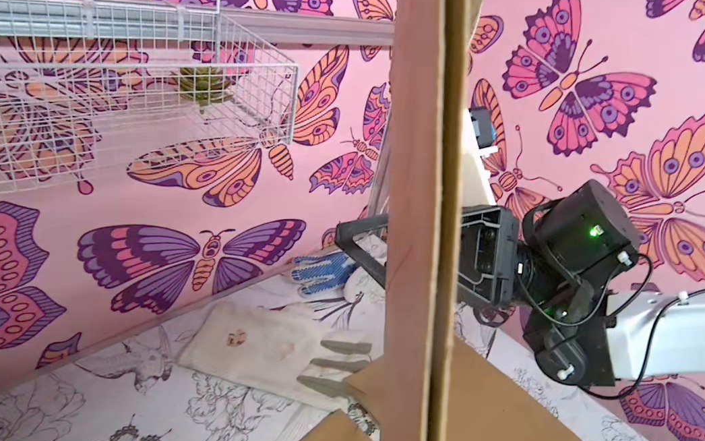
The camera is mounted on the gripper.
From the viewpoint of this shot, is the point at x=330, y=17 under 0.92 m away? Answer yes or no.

yes

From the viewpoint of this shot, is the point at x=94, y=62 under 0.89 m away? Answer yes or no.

yes

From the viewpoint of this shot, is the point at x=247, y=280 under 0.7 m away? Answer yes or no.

no

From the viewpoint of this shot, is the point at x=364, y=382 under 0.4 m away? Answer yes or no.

no

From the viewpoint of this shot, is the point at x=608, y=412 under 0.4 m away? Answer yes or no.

no

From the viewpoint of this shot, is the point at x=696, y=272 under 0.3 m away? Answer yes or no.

no

